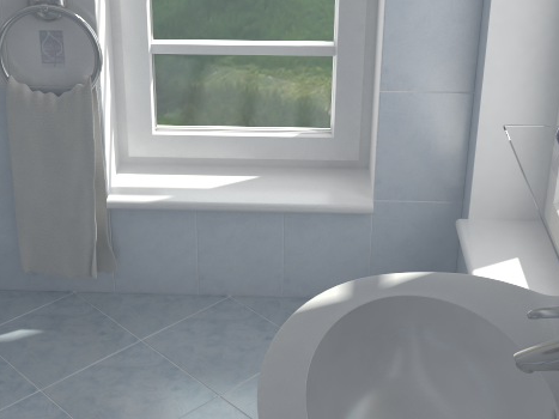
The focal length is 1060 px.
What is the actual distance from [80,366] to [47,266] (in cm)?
36

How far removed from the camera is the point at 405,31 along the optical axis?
279 cm

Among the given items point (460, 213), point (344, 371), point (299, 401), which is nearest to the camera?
point (299, 401)

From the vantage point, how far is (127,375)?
2.85 meters

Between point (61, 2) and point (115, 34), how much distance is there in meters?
0.29

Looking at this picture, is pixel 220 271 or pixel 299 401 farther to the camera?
pixel 220 271

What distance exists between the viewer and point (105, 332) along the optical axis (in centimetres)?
302

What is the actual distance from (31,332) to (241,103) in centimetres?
90

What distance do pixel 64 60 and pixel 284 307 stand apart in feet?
3.16

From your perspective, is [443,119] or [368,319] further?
[443,119]

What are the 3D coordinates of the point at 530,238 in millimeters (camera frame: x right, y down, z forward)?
(664, 77, 2853)

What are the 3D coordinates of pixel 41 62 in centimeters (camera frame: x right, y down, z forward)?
(-65, -40, 285)

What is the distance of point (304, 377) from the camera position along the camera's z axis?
58.8 inches

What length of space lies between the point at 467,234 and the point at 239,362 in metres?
0.70

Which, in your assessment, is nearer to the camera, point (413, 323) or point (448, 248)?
point (413, 323)

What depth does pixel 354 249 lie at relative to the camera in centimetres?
311

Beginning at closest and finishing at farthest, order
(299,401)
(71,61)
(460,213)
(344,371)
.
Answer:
(299,401) → (344,371) → (71,61) → (460,213)

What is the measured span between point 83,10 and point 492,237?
124cm

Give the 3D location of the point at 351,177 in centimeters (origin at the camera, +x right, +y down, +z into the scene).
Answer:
(21, -9, 316)

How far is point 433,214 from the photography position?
305cm

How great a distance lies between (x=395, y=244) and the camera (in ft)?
10.2

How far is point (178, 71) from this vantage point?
121 inches

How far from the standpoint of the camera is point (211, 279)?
10.4ft
